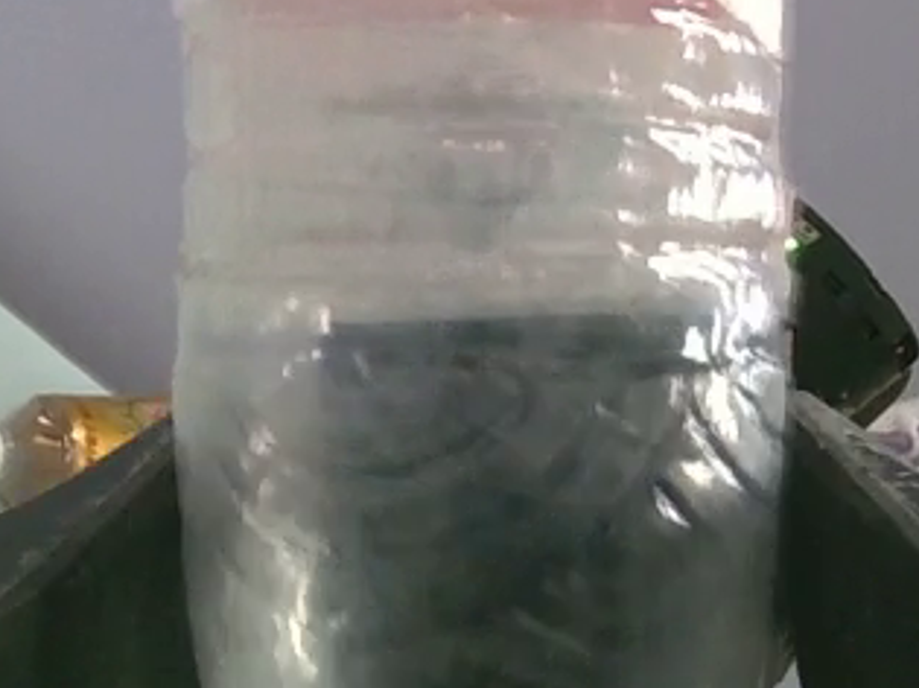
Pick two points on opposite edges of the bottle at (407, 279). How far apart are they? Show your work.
Actual size ≈ 6.2 cm
Endpoints: (181, 281), (785, 277)
Apparent size = √((785 - 181)² + (281 - 277)²) = 604 px
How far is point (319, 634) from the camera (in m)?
0.104
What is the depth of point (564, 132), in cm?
10.1
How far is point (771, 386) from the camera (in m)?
0.119
